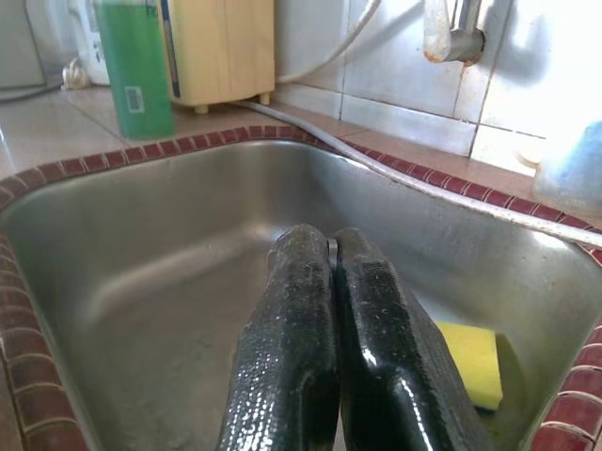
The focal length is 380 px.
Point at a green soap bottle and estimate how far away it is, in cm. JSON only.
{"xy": [128, 23], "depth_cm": 37.3}
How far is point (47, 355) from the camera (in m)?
0.173
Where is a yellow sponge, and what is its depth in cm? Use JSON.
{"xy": [473, 349], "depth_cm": 33.1}
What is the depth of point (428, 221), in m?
0.361
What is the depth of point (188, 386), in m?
0.336
